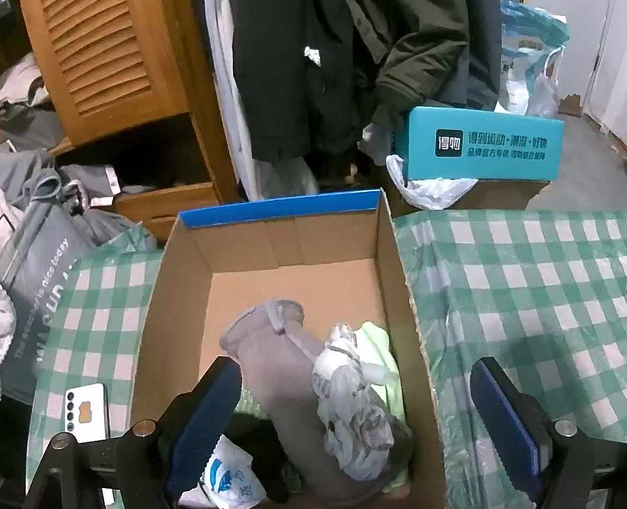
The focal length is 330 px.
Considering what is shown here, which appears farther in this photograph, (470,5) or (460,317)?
(470,5)

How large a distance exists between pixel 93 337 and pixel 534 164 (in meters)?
0.831

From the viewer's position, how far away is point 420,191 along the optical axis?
566mm

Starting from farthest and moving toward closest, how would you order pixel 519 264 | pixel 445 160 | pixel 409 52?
pixel 445 160, pixel 409 52, pixel 519 264

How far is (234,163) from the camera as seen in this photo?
73.8 cm

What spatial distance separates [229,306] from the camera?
393mm

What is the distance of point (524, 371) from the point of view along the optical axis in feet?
0.936

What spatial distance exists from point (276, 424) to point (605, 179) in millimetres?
1593

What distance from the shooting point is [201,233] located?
36.8 cm

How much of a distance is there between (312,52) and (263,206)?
36.3 cm

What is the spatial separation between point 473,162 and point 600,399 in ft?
1.496

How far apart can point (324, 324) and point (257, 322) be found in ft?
0.288

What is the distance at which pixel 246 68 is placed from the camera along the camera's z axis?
0.507m

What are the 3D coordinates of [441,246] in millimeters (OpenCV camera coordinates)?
(159, -11, 389)

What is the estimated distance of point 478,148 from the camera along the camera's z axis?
0.528 m

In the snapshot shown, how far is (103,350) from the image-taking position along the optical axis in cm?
37.7

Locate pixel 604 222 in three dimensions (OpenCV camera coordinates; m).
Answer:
(0.476, -0.062, 0.386)

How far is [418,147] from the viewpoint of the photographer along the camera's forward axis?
0.537 m

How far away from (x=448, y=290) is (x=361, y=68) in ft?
1.587

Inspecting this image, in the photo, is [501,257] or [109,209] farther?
[109,209]

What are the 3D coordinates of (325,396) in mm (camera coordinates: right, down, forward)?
(7, 110, 240)

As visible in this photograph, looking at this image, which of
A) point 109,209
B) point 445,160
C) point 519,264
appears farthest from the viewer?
point 109,209

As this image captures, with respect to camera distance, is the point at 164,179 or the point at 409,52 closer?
the point at 409,52
